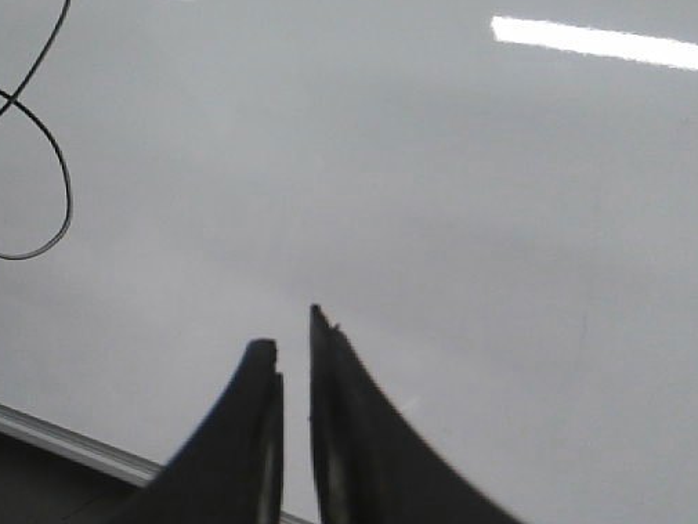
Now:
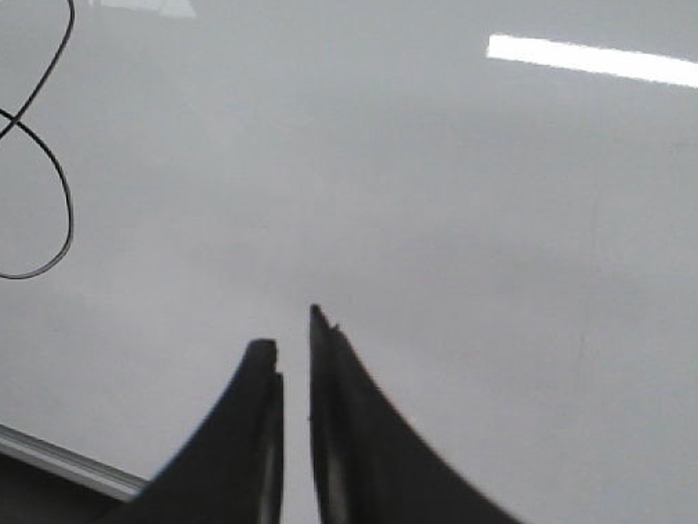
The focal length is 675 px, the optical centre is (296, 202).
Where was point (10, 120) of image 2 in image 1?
[7, 99]
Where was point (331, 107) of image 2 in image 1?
[331, 88]
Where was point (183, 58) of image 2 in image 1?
[182, 38]
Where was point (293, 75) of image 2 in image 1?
[294, 56]
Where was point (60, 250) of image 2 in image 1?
[58, 231]
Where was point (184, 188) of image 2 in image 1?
[183, 170]
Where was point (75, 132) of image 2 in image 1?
[73, 112]
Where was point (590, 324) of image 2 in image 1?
[588, 307]
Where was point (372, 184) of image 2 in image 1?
[372, 167]
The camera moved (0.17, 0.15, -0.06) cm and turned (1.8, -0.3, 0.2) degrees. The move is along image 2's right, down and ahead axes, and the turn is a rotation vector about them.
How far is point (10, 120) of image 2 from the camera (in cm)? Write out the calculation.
In image 1: (7, 99)
Lens distortion: small
Corrected for the turn = (7, 99) rotated by (-1.8, 0.3, -0.2) degrees = (12, 122)
Parallax in x = 12 - 10 = 2 px, too small to triangulate
Depth ~ 39.0 cm
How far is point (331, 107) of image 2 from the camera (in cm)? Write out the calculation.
In image 1: (331, 88)
Lens distortion: small
Corrected for the turn = (331, 88) rotated by (-1.8, 0.3, -0.2) degrees = (334, 110)
Parallax in x = 334 - 331 = 3 px, too small to triangulate
Depth ~ 32.0 cm
